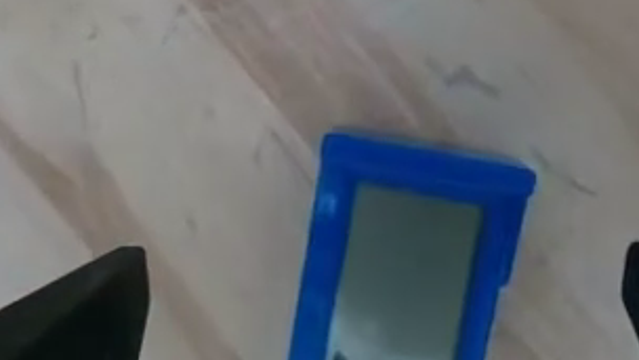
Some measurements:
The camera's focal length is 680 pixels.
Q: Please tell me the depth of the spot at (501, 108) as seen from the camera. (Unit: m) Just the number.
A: 0.119
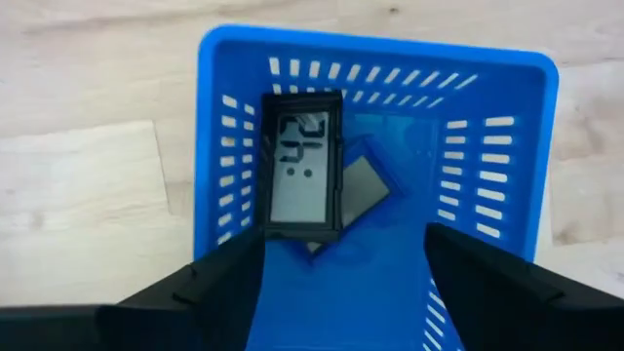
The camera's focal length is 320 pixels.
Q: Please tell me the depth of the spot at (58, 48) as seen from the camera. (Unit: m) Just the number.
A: 0.139
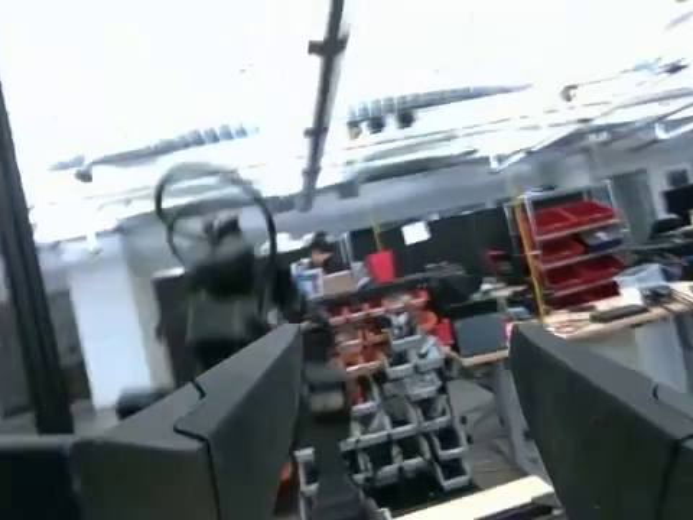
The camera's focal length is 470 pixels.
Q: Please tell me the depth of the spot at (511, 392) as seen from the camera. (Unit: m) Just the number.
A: 2.666
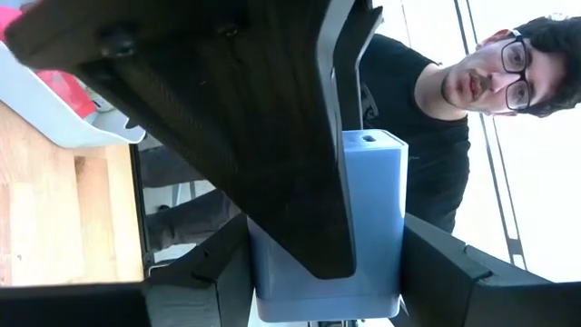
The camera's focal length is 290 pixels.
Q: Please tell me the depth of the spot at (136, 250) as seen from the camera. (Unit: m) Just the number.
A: 0.398
